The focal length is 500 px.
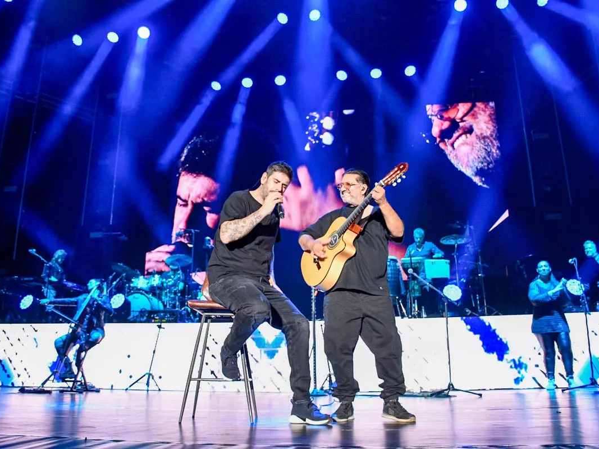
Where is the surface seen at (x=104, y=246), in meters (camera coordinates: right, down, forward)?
(-3.94, 0.45, 10.10)

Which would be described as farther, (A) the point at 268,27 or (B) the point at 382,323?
(A) the point at 268,27

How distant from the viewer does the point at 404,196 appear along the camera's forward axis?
9.54m

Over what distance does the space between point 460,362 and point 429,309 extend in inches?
114

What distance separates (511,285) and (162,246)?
6760mm

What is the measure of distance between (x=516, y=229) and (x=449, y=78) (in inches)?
121

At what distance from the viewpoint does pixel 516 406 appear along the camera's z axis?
3.65 m

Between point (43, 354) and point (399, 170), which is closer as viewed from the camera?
point (399, 170)

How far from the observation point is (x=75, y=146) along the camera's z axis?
400 inches

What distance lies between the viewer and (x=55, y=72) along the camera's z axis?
9.31 meters

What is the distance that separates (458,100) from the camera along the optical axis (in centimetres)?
959

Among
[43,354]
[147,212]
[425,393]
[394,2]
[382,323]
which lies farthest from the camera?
[147,212]

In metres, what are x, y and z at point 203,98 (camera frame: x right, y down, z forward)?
(-1.97, -2.58, 10.23)

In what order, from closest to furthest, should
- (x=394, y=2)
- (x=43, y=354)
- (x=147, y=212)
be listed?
(x=43, y=354), (x=394, y=2), (x=147, y=212)

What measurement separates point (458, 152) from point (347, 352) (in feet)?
23.8

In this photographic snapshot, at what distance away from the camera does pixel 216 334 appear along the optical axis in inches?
246

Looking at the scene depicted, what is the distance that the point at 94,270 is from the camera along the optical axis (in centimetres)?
1003

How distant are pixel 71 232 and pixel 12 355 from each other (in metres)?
3.89

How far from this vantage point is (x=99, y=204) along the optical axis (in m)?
10.3

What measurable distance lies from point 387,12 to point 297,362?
23.3 ft

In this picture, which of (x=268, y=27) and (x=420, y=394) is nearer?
(x=420, y=394)

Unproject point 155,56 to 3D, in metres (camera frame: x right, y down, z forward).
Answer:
(-2.68, -3.11, 9.29)

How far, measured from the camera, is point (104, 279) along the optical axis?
9817mm
